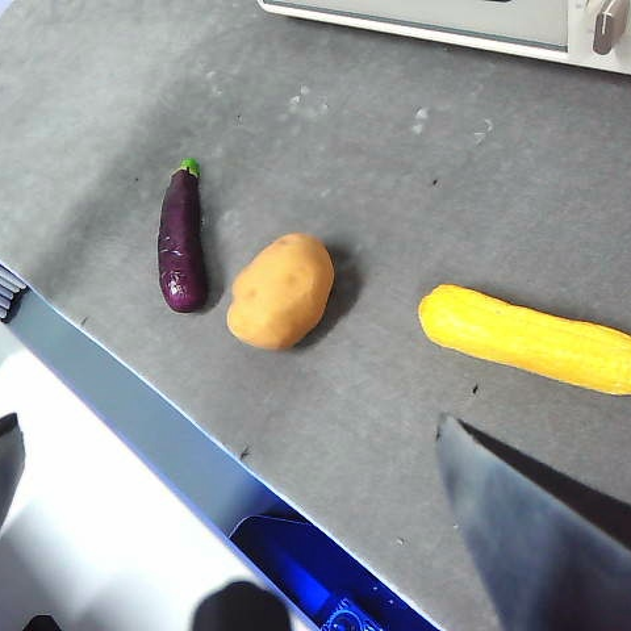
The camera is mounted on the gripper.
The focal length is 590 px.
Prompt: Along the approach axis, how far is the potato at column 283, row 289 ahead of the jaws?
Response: Approx. 266 mm.

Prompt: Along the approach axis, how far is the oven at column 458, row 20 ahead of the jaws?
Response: Approx. 366 mm.

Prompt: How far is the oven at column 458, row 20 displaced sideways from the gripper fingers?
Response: 165 mm right.

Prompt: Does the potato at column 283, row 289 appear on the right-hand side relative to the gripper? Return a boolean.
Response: True

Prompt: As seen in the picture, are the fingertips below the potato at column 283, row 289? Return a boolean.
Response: True.

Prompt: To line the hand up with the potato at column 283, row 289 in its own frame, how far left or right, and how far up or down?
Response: 35 mm right / 58 mm down.

